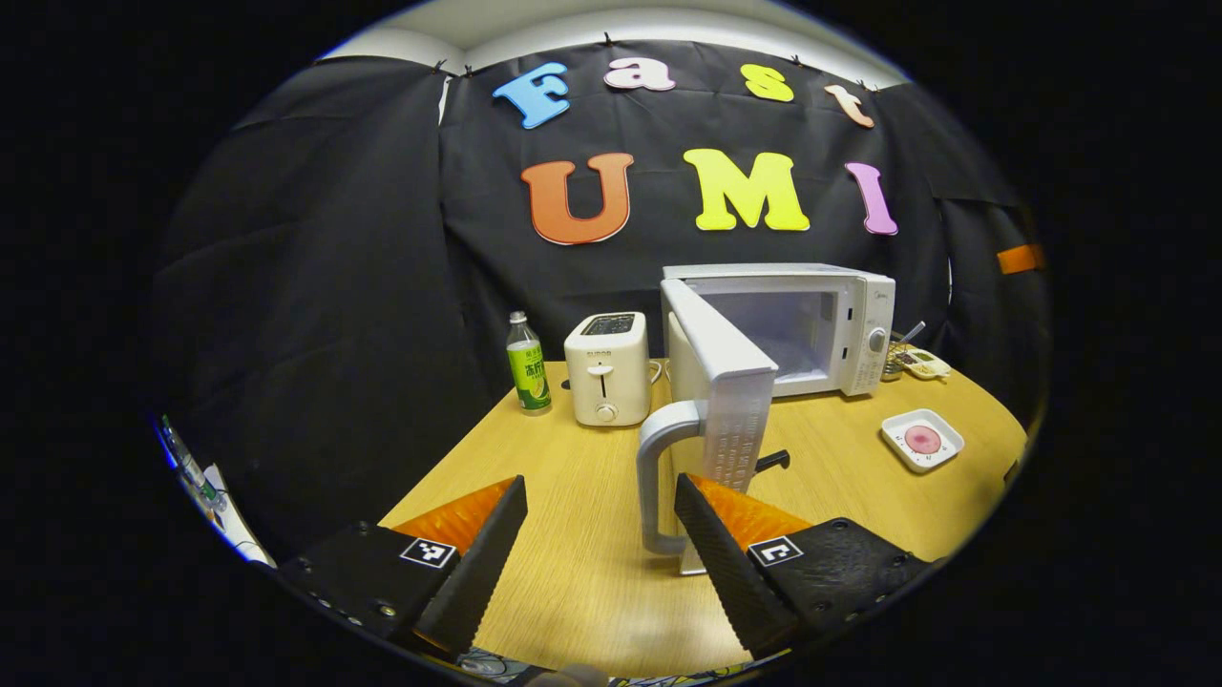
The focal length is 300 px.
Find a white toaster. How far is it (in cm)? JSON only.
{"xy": [604, 344], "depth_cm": 42.9}
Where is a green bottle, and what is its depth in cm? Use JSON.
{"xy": [523, 346], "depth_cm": 48.4}
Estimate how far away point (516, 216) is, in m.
0.724
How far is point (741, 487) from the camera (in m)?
0.135
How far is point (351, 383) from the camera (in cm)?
51.2
